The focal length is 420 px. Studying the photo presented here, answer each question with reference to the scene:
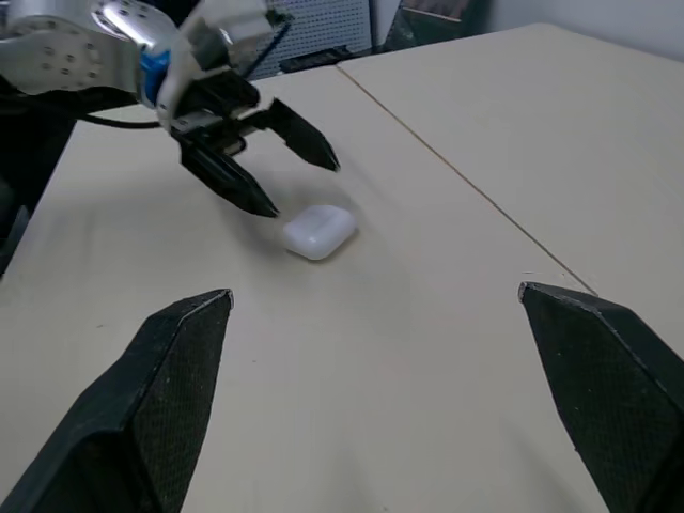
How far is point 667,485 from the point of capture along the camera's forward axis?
0.06 meters

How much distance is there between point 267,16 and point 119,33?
4.64 inches

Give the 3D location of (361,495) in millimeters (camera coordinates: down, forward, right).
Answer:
(107, 185, 8)

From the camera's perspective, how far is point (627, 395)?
6.5 centimetres

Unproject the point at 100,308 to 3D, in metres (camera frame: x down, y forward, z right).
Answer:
(0.038, 0.302, -0.178)

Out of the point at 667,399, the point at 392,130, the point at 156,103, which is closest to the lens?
the point at 667,399

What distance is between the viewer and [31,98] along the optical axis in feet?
0.96

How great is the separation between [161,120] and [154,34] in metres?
0.06

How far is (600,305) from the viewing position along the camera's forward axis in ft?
0.25

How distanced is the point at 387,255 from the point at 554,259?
118 millimetres

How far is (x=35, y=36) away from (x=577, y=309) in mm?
343

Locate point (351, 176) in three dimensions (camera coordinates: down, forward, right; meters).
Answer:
(-0.075, 0.393, 0.007)

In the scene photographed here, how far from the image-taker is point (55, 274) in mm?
335

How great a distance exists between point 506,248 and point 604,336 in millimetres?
250

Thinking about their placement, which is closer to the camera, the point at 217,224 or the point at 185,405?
the point at 185,405

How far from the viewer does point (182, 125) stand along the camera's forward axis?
28.2cm

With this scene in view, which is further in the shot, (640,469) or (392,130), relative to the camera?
(392,130)

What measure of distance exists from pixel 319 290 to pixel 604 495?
23.1 cm

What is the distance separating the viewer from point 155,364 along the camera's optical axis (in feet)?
0.21

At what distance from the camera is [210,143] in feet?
0.95

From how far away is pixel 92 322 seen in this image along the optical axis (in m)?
0.29

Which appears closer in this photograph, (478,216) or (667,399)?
(667,399)

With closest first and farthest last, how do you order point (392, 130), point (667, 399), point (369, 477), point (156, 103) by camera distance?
point (667, 399) → point (369, 477) → point (156, 103) → point (392, 130)
